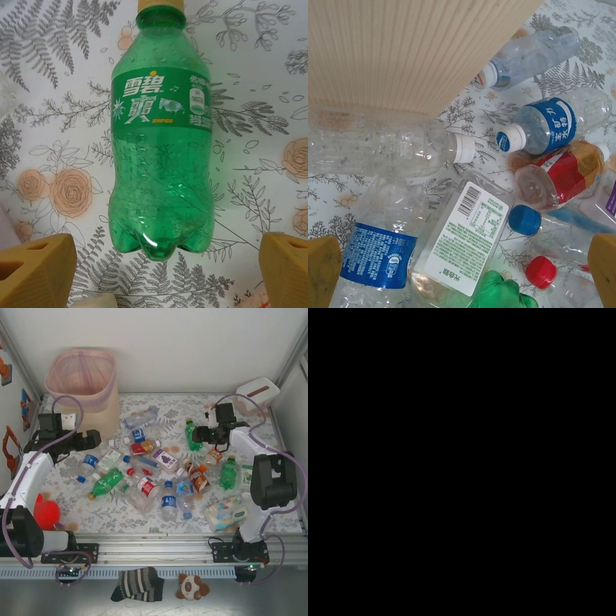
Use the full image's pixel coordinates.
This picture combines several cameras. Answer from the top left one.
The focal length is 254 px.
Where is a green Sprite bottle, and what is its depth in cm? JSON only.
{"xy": [160, 154], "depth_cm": 12.9}
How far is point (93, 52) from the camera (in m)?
0.21
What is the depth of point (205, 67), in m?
0.15
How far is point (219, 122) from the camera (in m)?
0.18
